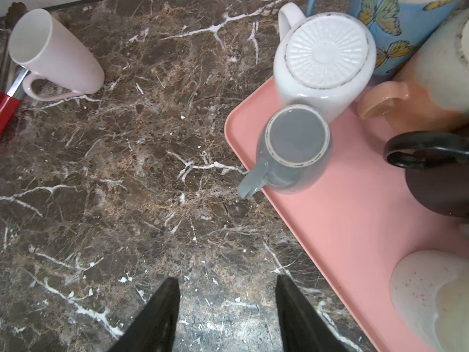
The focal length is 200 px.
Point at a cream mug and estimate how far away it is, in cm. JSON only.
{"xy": [326, 50], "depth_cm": 18.6}
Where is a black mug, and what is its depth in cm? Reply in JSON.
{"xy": [455, 165], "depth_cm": 16.9}
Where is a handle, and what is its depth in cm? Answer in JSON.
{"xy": [455, 145], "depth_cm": 15.6}
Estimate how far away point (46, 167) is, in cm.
37.4
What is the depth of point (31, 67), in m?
0.28
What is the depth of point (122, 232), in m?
0.31
